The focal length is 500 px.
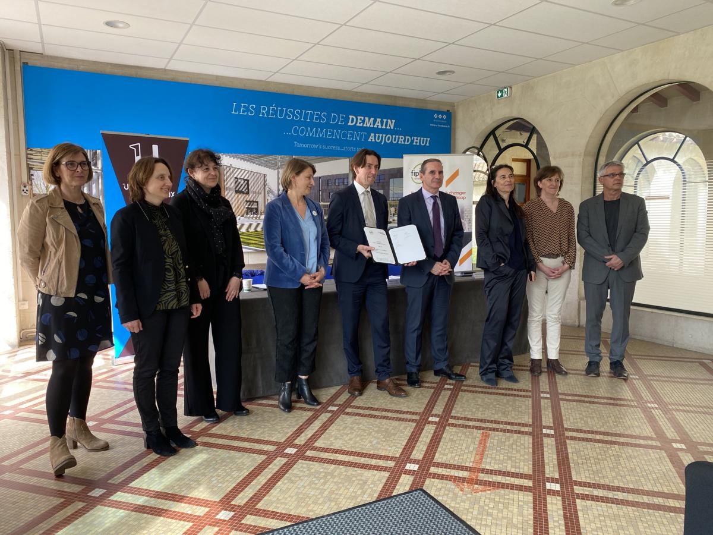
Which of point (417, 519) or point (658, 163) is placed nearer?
point (417, 519)

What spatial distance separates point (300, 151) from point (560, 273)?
13.6 ft

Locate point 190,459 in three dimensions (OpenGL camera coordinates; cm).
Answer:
(-93, -107, -278)

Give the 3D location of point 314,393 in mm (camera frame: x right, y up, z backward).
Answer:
(-330, -976, -3871)

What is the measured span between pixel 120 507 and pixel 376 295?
2.10 m

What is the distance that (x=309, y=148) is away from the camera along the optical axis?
7.09m

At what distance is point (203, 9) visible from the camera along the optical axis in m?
4.37

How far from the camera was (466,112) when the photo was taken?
8008mm

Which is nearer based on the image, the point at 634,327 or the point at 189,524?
the point at 189,524

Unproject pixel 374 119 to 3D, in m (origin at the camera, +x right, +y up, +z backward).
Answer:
(0.27, 2.24, -7.54)

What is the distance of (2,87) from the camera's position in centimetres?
518

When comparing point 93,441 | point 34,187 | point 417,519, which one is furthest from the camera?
point 34,187

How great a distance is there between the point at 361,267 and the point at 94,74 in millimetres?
4326

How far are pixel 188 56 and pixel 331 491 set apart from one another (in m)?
5.09

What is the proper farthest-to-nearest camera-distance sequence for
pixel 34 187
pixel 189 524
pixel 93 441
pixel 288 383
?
pixel 34 187, pixel 288 383, pixel 93 441, pixel 189 524

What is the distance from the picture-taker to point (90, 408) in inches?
144

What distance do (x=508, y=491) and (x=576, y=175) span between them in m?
4.80

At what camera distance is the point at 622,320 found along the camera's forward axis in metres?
4.27

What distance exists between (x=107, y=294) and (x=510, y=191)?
9.93 feet

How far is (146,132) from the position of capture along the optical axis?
6.04 meters

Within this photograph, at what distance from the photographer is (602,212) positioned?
426cm

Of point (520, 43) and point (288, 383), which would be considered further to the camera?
point (520, 43)

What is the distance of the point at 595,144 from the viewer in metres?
6.10
